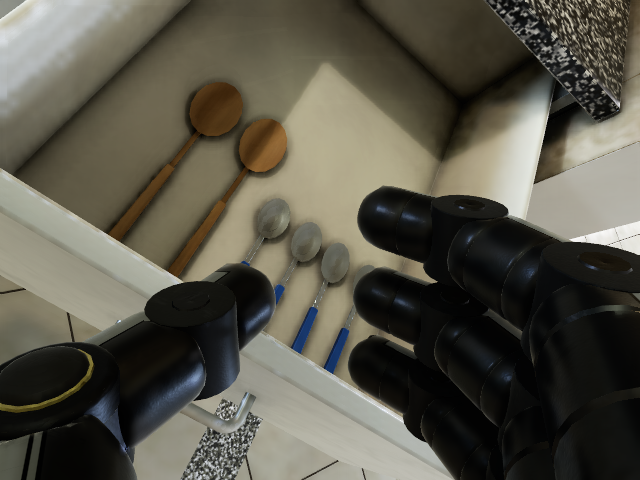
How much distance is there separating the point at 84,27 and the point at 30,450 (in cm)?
36.3

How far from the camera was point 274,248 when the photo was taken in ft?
1.72

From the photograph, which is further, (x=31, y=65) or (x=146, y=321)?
(x=31, y=65)

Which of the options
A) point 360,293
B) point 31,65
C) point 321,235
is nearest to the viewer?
point 360,293

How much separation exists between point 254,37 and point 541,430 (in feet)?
1.99

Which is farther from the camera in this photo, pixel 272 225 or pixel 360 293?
pixel 272 225

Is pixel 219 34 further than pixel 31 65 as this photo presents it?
Yes

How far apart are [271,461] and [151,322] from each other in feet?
3.63

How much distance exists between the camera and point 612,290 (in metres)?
0.08

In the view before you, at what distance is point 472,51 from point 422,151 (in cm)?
18.1

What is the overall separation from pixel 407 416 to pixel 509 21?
49.0 centimetres

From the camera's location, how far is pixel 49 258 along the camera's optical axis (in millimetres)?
254

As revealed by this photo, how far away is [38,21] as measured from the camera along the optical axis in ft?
0.92

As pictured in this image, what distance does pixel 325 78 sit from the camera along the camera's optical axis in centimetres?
63.8

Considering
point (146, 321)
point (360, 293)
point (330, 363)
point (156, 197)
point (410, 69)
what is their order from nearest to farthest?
point (146, 321), point (360, 293), point (156, 197), point (330, 363), point (410, 69)

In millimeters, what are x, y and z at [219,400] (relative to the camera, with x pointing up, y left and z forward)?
(-390, 244, 1061)

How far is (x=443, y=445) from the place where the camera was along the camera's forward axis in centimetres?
13.1

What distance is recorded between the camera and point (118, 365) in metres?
0.10

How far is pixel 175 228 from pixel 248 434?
2.554 ft

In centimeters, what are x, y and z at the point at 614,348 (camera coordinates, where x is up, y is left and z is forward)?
(-1.6, -4.3, 6.3)

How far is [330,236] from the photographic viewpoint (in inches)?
22.45

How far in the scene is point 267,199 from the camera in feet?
1.76

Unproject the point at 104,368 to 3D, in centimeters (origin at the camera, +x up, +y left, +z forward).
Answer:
(-2.9, 4.8, 9.7)
